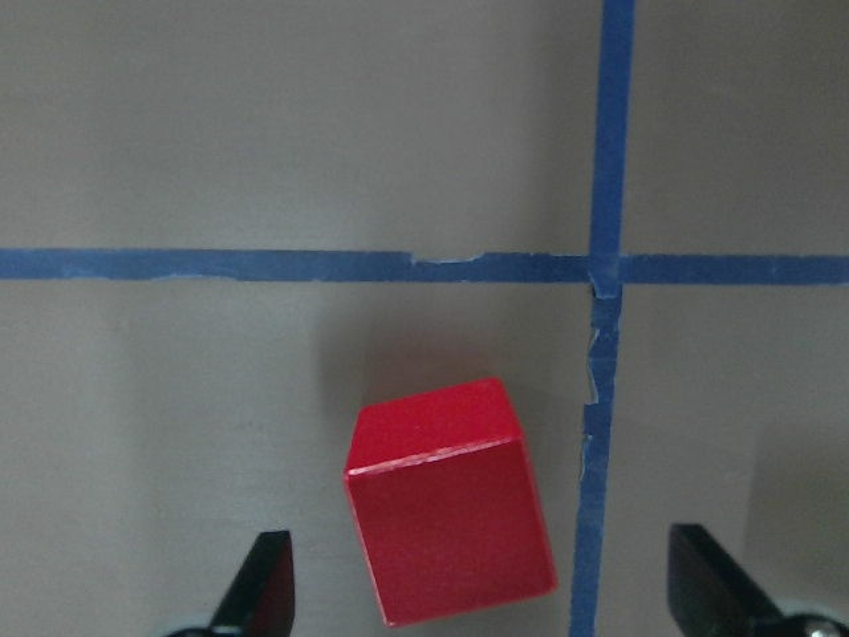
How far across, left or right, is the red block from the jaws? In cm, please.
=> left: 0.9 cm
